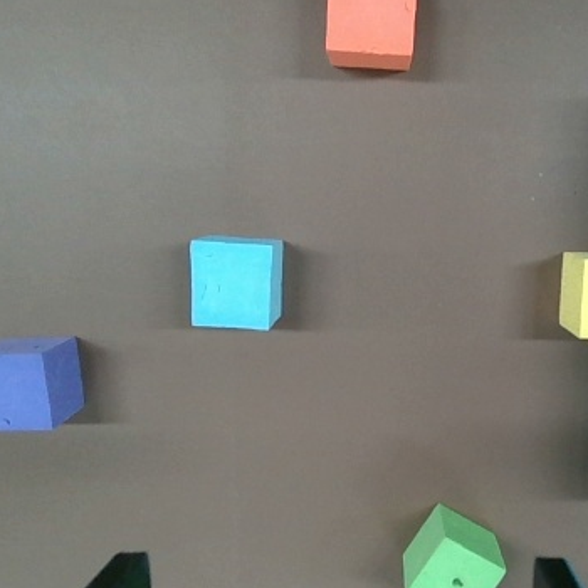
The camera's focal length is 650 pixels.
> Someone meant to say 'the right one' of the blue block located at 236,269 and the resting block located at 456,567, as the camera sees them, but said 'the left one' by mistake. Which did they intend, the resting block located at 456,567 or the blue block located at 236,269?
the resting block
> Tapping the resting block located at 456,567 on its left side as the camera sees it: will that move the resting block located at 456,567 away from the blue block located at 236,269?
yes
> When handing tools across in bottom-to-top image order, which of the resting block located at 456,567 or the blue block located at 236,269 passes over first?
the resting block
